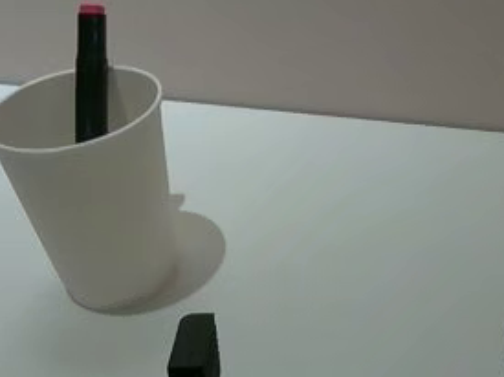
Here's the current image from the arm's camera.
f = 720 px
The span of the white paper cup along its longest direction is 13.0 centimeters.
The span of the white paper cup from edge to edge is 7.2 centimeters.
